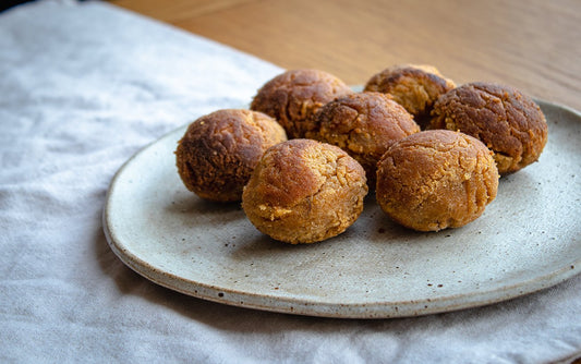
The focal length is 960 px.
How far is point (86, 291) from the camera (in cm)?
41.2
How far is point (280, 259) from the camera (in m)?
0.401
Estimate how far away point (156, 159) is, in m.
0.503
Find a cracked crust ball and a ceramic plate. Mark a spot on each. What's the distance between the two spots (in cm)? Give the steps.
Cracked crust ball: at (304, 192), depth: about 39.6 cm
Ceramic plate: at (355, 255), depth: about 39.9 cm
Offset across the image: about 3.4 cm
Depth offset = 39.9 - 39.6 = 0.3 cm
Straight-line distance = sqrt(offset across the image^2 + depth offset^2) = sqrt(3.4^2 + 0.3^2) = 3.4 cm
